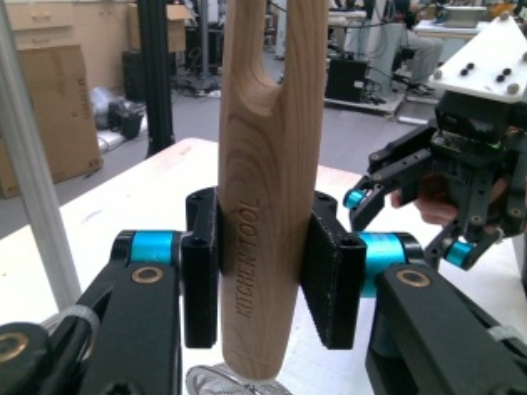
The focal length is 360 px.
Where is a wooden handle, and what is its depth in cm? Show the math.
Location: (270, 112)
Edge pixels: (219, 185), (313, 191)
Span in pixels = √((313 - 219)² + (191 - 185)²) = 94 px
True span ≈ 2.2 cm
Distance from the camera = focal length · true span / span in pixels = 360 · 2.2 / 94 = 8.4 cm
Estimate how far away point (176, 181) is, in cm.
60.0
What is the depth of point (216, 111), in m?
3.108
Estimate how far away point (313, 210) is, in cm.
9.2
